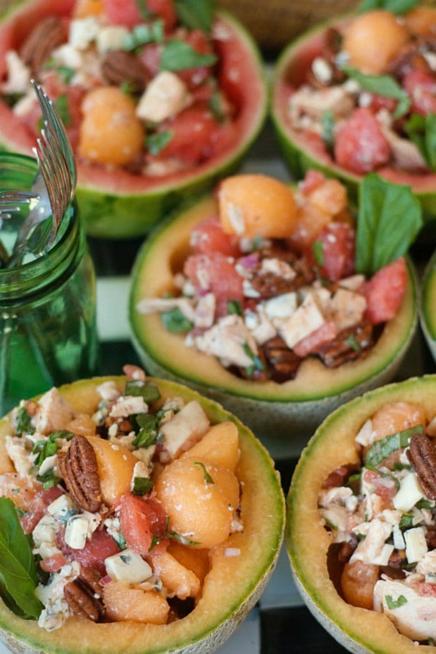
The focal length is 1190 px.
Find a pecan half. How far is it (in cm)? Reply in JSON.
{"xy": [81, 473], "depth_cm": 50.5}
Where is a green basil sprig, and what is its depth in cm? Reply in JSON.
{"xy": [384, 223], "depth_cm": 61.3}
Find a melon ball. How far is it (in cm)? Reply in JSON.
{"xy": [199, 499], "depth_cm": 50.2}
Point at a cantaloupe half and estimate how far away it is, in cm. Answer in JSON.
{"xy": [236, 391], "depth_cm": 58.2}
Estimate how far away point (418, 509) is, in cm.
52.0
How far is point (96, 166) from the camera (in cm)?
65.6
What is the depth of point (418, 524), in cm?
52.0
